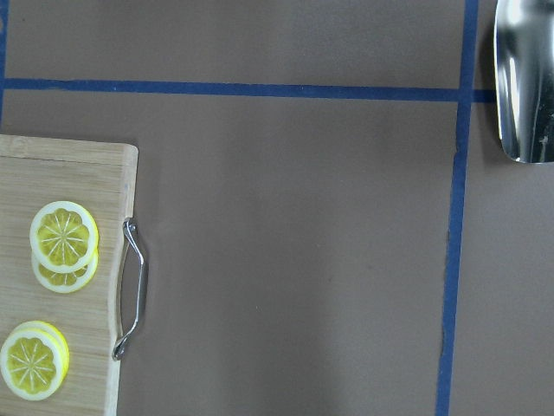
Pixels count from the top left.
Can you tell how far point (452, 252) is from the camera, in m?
0.311 m
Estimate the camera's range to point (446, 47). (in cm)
31.1 cm
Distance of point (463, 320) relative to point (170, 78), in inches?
12.1 in
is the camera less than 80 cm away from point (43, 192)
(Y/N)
Y
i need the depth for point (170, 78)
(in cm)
33.9 cm
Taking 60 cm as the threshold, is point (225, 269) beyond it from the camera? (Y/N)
N
